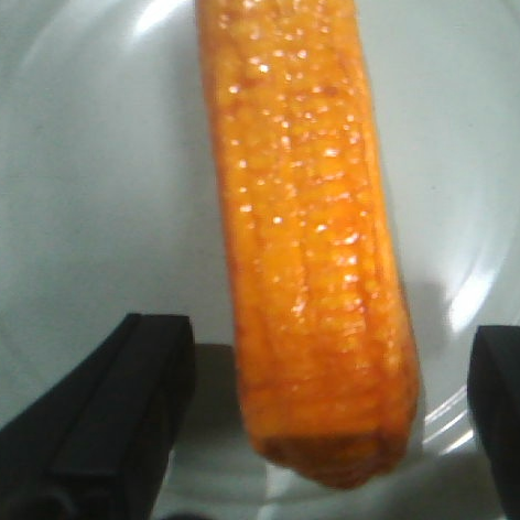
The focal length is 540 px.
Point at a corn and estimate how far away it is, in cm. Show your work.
Pixel: (327, 355)
Edge pixels: (226, 245), (387, 226)
Span in the image = √((387 − 226)² + (245 − 226)²) = 162 px
Real span ≈ 3.3 cm
Depth = focal length × real span ÷ span in the image = 540 × 3.3 ÷ 162 = 11.0 cm
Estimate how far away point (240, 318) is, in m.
0.108
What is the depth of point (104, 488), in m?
0.069
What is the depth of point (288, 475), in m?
0.140
